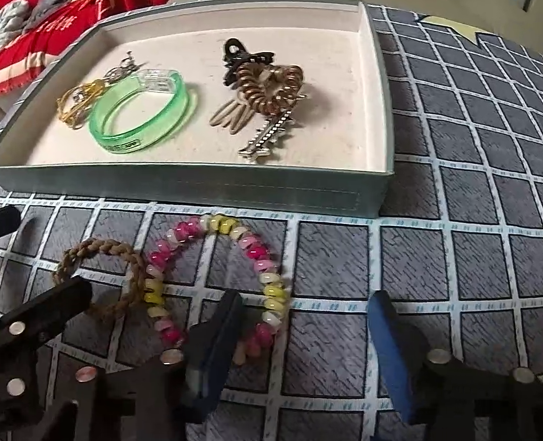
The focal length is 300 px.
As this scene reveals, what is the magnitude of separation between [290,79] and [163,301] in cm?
14.2

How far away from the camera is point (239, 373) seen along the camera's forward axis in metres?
0.113

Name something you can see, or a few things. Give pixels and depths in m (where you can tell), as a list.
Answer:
- tan braided band [103,276]
- shallow grey tray [193,187]: 0.140 m

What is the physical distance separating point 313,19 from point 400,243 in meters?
0.225

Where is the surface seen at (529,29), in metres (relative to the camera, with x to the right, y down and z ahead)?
(0.610, -0.479, 0.418)

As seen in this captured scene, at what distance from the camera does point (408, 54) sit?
0.724ft

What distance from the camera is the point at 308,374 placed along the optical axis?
0.364ft

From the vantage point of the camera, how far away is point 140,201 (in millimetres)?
162

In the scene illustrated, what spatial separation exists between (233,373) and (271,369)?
16mm

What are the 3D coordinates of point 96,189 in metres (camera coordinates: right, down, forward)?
(-0.104, -0.018, 0.157)

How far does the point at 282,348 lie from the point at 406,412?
0.067 metres

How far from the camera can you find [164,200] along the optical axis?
0.157 meters

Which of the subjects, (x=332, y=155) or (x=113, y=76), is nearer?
(x=332, y=155)

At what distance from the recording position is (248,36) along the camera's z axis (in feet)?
0.795

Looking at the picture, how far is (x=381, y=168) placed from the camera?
129 mm

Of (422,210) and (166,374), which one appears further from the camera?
(422,210)

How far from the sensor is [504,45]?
0.246 meters

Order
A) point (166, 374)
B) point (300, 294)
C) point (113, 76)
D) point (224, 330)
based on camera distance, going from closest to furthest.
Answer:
1. point (166, 374)
2. point (224, 330)
3. point (300, 294)
4. point (113, 76)
